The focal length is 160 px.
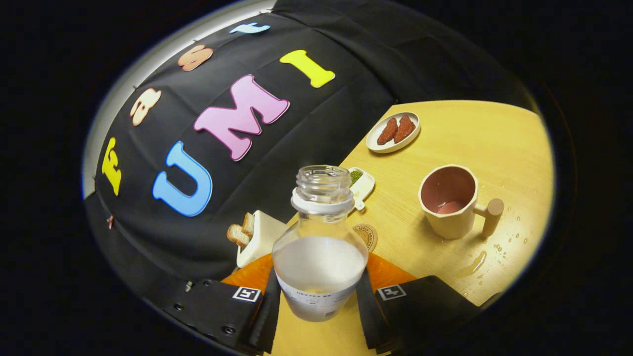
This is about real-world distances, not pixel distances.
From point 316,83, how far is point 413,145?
0.55m

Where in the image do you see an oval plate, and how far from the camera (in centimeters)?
[393,132], 49.0 centimeters

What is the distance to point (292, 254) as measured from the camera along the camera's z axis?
8.7 centimetres

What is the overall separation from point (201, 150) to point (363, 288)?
0.70 m

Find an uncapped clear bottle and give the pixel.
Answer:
(319,246)

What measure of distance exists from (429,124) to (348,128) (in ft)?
1.30

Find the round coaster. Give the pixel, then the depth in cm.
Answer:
(368, 235), 30.4 cm

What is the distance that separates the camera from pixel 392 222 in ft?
0.96

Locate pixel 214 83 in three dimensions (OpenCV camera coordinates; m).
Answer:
(-0.477, -0.519, 0.458)

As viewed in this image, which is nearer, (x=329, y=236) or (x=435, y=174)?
(x=329, y=236)

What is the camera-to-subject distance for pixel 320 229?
8.8 cm

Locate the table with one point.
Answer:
[494,143]

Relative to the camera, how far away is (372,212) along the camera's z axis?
351 millimetres

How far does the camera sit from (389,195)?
350 mm

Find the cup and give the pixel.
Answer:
(449, 202)

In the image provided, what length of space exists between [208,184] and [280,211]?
334 mm

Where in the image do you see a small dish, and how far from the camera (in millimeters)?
[363, 185], 426 millimeters

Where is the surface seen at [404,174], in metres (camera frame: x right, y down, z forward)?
(0.204, -0.028, 0.360)

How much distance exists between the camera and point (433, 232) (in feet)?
0.70

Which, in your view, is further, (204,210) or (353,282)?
(204,210)

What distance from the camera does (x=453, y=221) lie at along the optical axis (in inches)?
5.45

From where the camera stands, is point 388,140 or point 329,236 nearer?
point 329,236

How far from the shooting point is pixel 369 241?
290 millimetres
